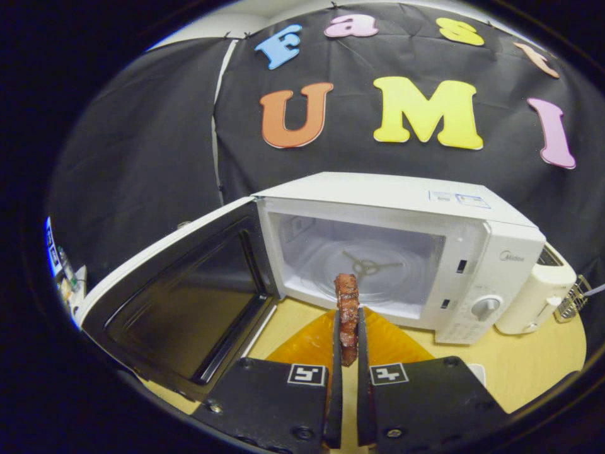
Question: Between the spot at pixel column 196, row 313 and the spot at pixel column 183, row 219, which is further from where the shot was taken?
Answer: The spot at pixel column 183, row 219, it's more distant.

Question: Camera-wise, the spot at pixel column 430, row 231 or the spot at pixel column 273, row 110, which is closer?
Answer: Pretty sure it's the spot at pixel column 430, row 231.

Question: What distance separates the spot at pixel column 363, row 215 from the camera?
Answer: It's 23.9 centimetres away.

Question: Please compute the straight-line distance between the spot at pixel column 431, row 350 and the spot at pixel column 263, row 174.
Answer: It's about 82.3 centimetres.

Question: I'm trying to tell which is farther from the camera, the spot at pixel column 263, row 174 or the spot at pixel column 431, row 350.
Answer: My answer is the spot at pixel column 263, row 174.

